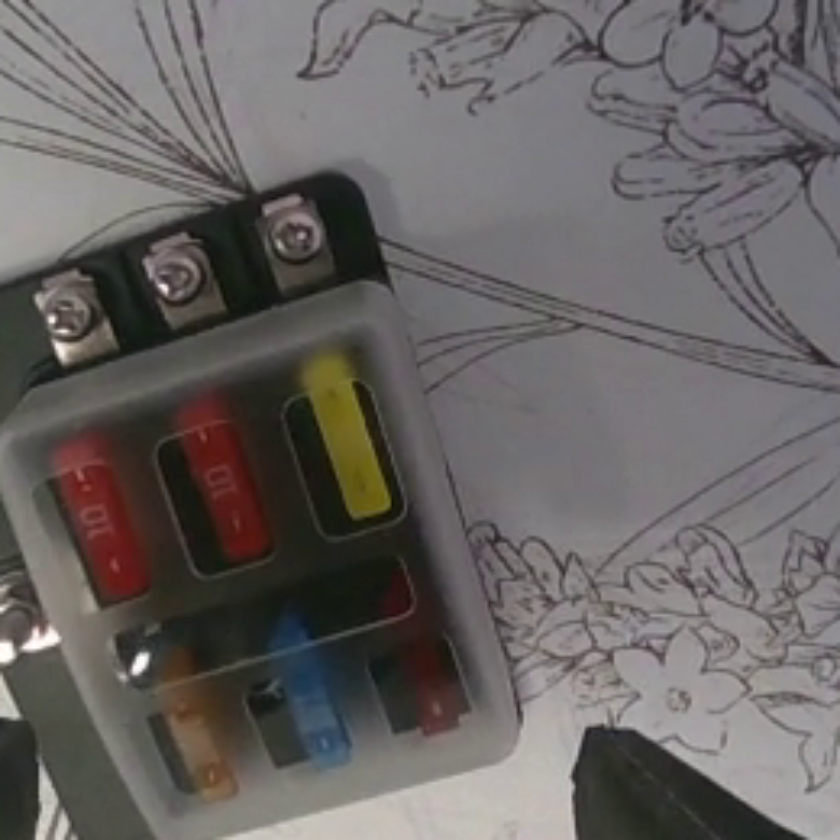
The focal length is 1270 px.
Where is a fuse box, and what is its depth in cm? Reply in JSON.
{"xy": [172, 450], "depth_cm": 14.9}
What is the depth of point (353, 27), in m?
0.16
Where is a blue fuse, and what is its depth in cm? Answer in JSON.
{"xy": [308, 699], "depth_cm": 15.8}
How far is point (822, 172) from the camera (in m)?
0.16
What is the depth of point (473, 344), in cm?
17.2
